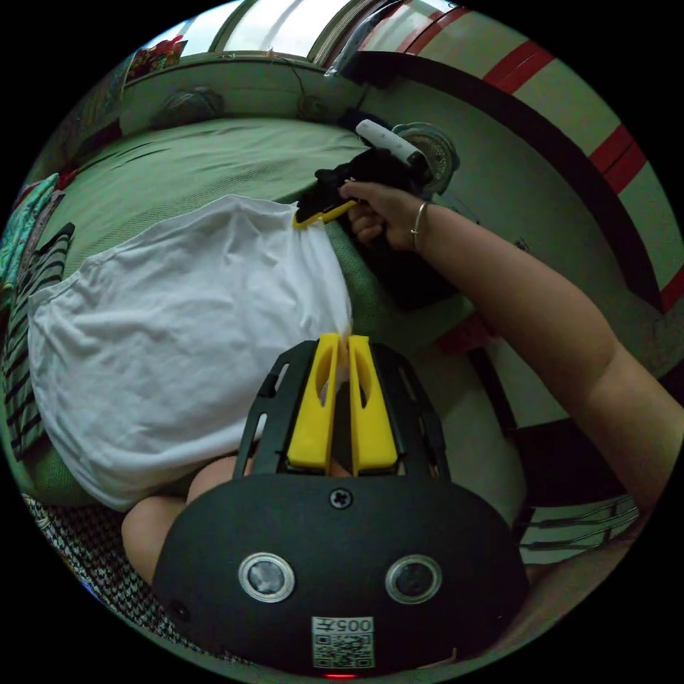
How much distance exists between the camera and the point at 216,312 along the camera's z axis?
0.749 feet

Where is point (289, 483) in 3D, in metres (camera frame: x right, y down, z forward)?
(-0.016, 0.039, 0.049)

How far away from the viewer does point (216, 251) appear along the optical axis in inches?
9.93

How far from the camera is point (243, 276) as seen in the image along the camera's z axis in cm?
25.4

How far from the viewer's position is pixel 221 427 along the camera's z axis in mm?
200

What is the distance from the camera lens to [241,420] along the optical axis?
0.694 ft

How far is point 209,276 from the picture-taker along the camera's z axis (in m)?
0.240

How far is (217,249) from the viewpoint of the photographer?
253mm

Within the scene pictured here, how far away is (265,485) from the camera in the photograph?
0.157 ft

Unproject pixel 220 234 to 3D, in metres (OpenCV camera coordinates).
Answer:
(-0.200, -0.182, 0.256)

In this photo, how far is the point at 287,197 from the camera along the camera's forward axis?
11.59 inches
